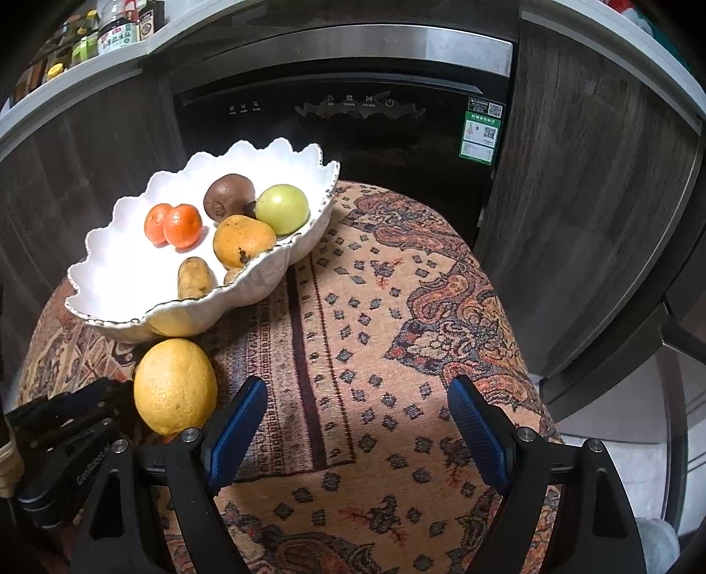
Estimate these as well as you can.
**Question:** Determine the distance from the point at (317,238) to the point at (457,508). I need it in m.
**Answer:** 0.197 m

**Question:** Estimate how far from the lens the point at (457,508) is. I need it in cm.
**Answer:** 10.8 cm

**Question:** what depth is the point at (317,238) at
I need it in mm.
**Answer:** 192 mm

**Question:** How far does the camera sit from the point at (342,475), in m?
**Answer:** 0.127 m

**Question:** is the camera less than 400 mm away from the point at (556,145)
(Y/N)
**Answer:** Y

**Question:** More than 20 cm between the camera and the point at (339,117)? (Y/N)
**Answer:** Y

